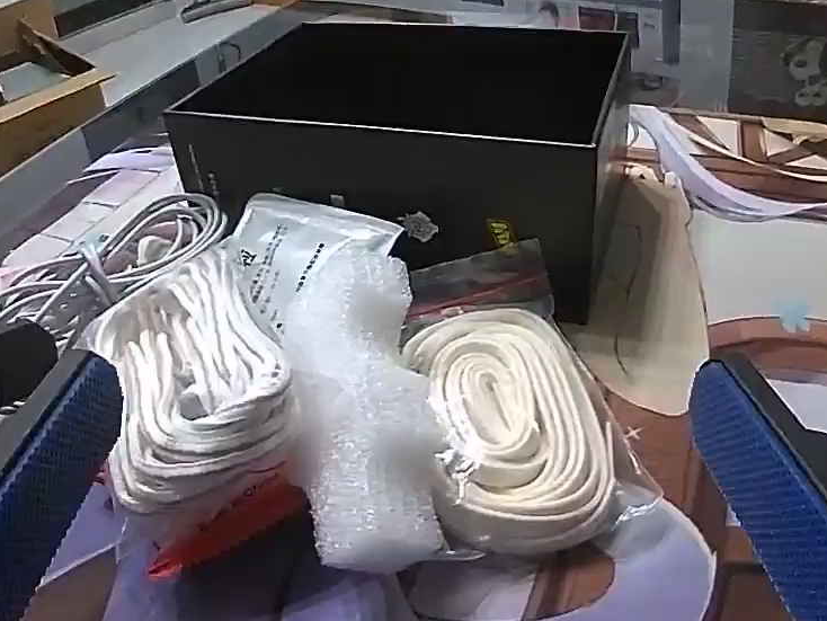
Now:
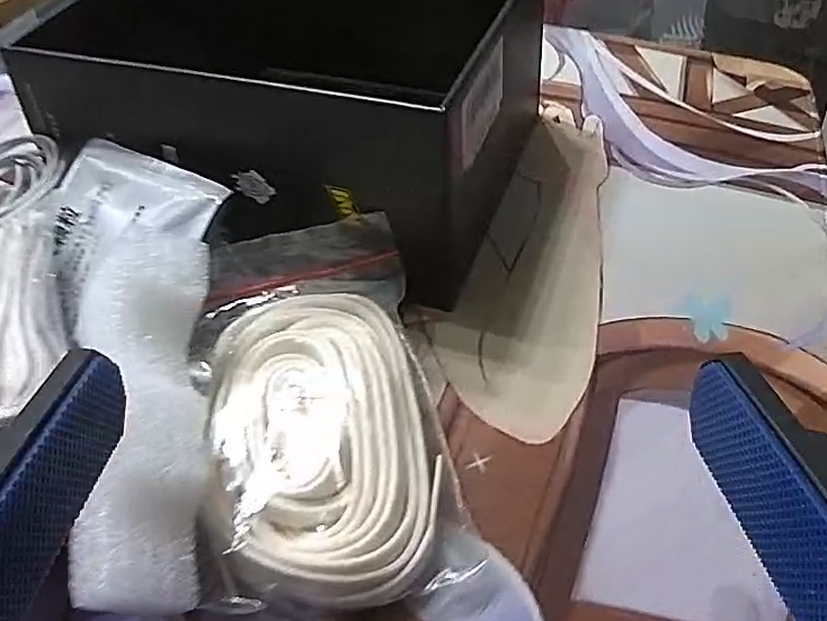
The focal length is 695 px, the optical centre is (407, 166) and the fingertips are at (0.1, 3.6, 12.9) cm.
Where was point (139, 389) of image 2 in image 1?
[375, 370]
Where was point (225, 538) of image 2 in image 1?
[448, 494]
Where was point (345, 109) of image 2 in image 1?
[506, 151]
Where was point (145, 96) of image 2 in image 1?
[312, 150]
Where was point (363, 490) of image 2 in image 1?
[557, 448]
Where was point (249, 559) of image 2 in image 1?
[470, 511]
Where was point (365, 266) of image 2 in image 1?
[519, 288]
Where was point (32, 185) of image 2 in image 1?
[196, 235]
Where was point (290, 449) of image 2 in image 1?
[491, 423]
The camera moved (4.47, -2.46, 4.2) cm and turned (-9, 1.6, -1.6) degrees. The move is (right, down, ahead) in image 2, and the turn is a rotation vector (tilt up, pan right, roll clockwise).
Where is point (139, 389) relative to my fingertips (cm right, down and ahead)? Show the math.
Match in image 1: (375, 370)
Lens distortion: too large to triangulate
Estimated depth: about 13.9 cm
Right of the camera: about -5.9 cm
Down from the camera: about 4.9 cm
Offset = (right, down, depth) - fingertips = (-5.9, 4.9, 13.9) - (0.1, 3.6, 12.9) = (-6.0, 1.3, 1.0) cm
Is that point where the fingertips would close? no
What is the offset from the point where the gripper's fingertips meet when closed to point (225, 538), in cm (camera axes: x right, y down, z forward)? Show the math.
Match in image 1: (448, 494)
Lens distortion: too large to triangulate
Estimated depth: about 13.4 cm
Right of the camera: about -4.0 cm
Down from the camera: about 8.2 cm
Offset = (right, down, depth) - fingertips = (-4.0, 8.2, 13.4) - (0.1, 3.6, 12.9) = (-4.1, 4.6, 0.5) cm
Is that point where the fingertips would close? no
